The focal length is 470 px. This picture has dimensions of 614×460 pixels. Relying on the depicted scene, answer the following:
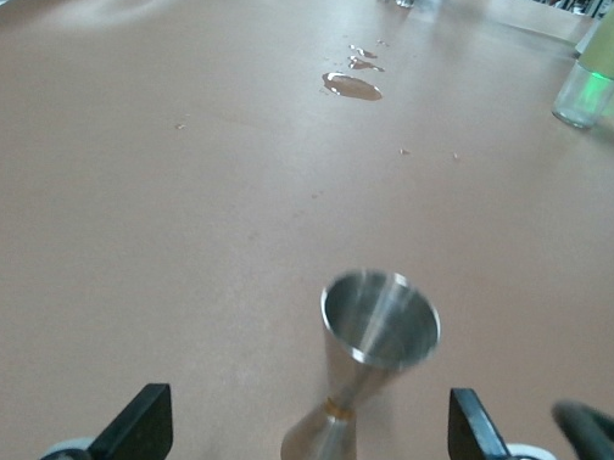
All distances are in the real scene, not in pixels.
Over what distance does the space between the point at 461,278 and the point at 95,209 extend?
0.975 ft

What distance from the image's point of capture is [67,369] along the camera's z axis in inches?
10.58

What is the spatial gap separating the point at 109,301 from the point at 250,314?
90 millimetres

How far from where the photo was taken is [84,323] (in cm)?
29.3

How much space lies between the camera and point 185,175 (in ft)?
1.403

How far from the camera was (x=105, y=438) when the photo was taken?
0.394 feet

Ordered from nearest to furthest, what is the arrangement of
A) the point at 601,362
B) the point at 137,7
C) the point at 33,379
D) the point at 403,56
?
the point at 33,379, the point at 601,362, the point at 137,7, the point at 403,56

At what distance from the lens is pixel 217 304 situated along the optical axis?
0.323 meters

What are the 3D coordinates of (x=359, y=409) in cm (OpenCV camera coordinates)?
(3.2, 10.8, 28.1)

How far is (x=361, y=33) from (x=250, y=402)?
2.545 feet

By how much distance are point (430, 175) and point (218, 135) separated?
231 millimetres

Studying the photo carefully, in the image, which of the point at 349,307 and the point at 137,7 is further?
the point at 137,7

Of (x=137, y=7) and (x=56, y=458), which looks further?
(x=137, y=7)

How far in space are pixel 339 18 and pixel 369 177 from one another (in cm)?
56.0

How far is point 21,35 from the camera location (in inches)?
22.65

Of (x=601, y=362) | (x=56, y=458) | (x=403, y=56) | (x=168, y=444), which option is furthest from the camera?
(x=403, y=56)

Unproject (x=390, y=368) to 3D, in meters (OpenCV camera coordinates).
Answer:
(0.030, 0.050, 0.167)

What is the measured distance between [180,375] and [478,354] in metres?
0.203

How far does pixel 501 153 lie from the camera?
595 millimetres

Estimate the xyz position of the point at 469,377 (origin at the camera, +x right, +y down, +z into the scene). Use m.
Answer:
(0.111, 0.101, 0.314)

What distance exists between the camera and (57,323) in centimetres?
29.0

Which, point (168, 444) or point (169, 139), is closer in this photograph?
point (168, 444)

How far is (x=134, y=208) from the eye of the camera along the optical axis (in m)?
0.381
